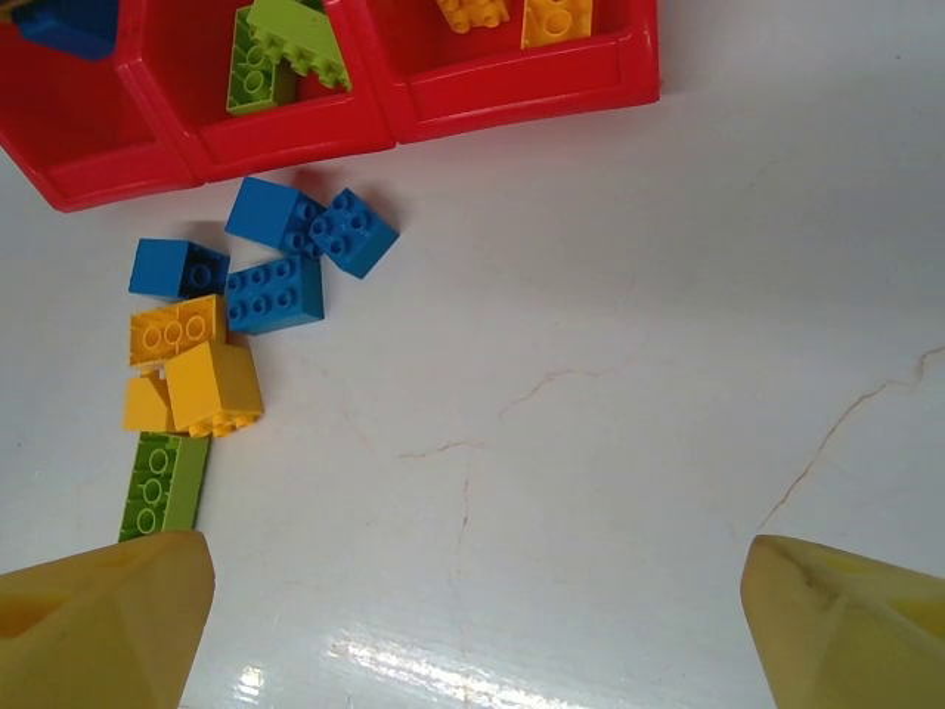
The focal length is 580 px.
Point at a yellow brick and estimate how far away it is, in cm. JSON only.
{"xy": [174, 328], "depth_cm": 32.3}
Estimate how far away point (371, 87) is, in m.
0.258
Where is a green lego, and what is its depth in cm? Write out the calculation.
Pixel: (169, 461)
Edge pixels: (130, 483), (198, 496)
Size in the image = √((198 - 130)² + (496 - 483)²) = 69 px
Actual size ≈ 3.8 cm
Depth = focal length · actual size / size in the image = 580 · 3.8 / 69 = 31.9 cm
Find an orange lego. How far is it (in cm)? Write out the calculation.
Pixel: (211, 380)
Edge pixels: (204, 344), (223, 436)
Size in the image = √((223 - 204)² + (436 - 344)²) = 94 px
Actual size ≈ 5.1 cm
Depth = focal length · actual size / size in the image = 580 · 5.1 / 94 = 31.5 cm
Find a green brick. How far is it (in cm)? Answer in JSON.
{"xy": [260, 84], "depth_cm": 31.6}
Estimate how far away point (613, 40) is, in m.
0.226
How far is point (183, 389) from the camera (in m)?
0.297
